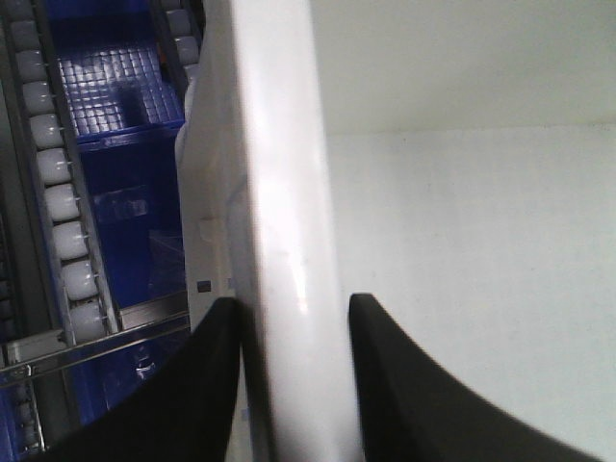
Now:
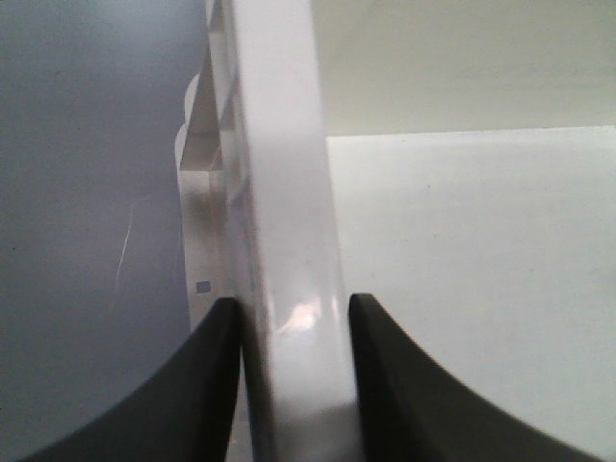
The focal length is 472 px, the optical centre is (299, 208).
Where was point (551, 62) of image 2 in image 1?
[553, 60]
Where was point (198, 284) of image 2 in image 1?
[199, 283]
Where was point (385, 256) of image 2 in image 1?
[385, 255]
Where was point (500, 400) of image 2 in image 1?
[501, 400]
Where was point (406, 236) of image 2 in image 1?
[407, 235]
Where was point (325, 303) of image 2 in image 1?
moved
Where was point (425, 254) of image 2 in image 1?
[426, 253]
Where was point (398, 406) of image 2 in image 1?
on the gripper
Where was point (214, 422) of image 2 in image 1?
on the gripper
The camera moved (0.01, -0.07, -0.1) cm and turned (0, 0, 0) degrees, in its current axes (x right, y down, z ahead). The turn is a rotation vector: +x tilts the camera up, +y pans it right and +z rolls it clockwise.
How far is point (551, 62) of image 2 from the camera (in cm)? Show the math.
In image 1: (553, 60)
Lens distortion: small
With the camera's turn undone = (553, 60) rotated by (0, 0, 0) degrees = (553, 60)
Parallax in x = 553 - 551 = 2 px, too small to triangulate
Depth by eye ~ 26.5 cm
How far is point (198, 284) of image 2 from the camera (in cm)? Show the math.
In image 1: (199, 283)
Lens distortion: small
With the camera's turn undone = (199, 283) rotated by (0, 0, 0) degrees = (199, 283)
Parallax in x = 199 - 198 = 1 px, too small to triangulate
Depth by eye ~ 33.9 cm
